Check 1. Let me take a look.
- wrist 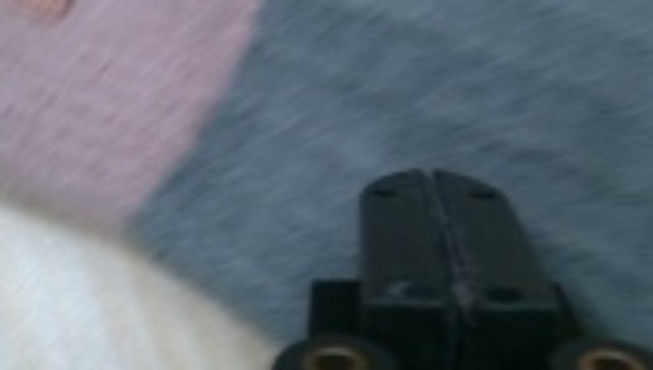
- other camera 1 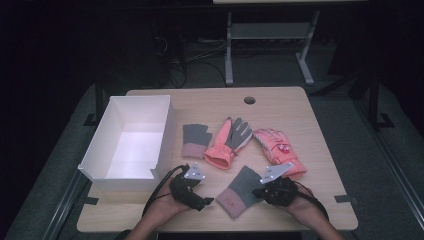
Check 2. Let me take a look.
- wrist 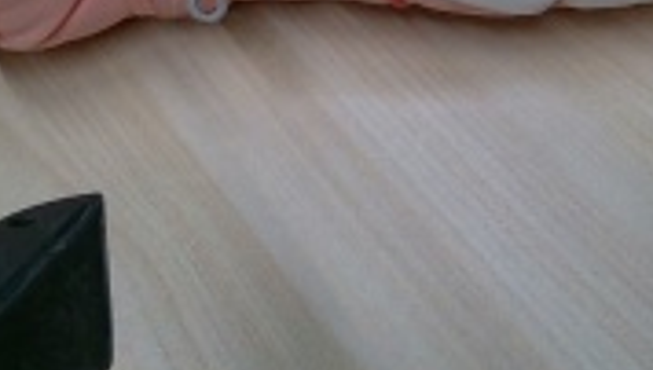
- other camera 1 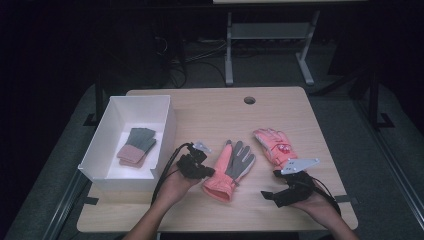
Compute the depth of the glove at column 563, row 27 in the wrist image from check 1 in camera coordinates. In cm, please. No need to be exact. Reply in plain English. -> 13cm, roughly.
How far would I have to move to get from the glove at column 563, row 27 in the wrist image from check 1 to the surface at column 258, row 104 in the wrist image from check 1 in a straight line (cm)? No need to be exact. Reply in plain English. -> About 5cm apart.
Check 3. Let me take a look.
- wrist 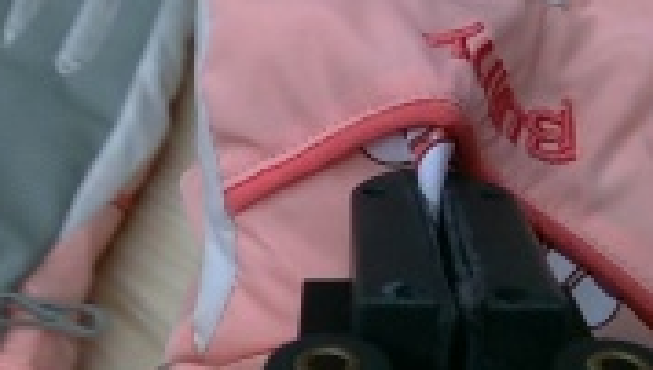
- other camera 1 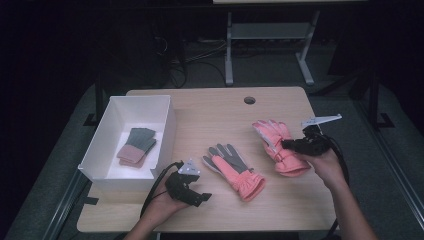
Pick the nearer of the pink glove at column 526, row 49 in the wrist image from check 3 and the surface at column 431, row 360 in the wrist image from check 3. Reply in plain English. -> The surface at column 431, row 360 in the wrist image from check 3, it seems.
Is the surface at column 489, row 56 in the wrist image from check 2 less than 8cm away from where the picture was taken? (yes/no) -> no
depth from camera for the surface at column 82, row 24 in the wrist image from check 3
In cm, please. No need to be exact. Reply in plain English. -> Depth: 25cm.
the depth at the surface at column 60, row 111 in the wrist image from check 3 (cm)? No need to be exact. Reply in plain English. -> 23cm.
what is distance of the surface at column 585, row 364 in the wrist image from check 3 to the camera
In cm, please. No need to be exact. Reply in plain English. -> Roughly 7cm from the viewpoint.
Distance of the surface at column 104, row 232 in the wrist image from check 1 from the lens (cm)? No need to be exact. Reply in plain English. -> It's roughly 14cm from the lens.
